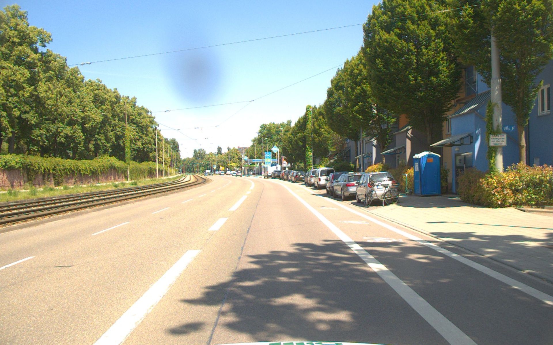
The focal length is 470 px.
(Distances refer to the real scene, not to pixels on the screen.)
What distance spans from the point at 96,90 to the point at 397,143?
173ft

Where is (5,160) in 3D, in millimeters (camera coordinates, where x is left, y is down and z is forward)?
(22309, -673, 37572)

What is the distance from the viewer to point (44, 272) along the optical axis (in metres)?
7.46

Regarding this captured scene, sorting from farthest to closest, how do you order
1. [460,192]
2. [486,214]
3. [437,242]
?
1. [460,192]
2. [486,214]
3. [437,242]

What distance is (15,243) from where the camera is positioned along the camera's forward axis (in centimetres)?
1086

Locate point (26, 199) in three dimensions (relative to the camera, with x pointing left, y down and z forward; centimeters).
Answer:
(1481, 166, 2704)

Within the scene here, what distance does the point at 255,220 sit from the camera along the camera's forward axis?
14178mm

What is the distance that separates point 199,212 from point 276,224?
5184mm

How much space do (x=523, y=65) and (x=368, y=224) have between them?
29.0ft

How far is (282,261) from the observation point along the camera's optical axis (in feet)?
26.2

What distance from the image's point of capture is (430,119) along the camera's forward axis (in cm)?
2854

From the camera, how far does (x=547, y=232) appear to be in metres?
11.2

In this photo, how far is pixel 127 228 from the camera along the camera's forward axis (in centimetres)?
1307

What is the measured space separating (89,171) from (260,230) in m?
51.0

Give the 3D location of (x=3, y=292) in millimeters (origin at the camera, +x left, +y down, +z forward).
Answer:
(3741, 1582, 6256)

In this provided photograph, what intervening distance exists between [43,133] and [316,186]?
3367 cm

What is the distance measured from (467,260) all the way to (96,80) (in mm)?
72474

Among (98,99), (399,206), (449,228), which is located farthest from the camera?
(98,99)

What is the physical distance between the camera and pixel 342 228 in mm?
12764

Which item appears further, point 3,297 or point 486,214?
point 486,214

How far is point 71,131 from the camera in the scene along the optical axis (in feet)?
186

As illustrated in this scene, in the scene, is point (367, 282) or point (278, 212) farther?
point (278, 212)

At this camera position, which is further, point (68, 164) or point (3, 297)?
point (68, 164)
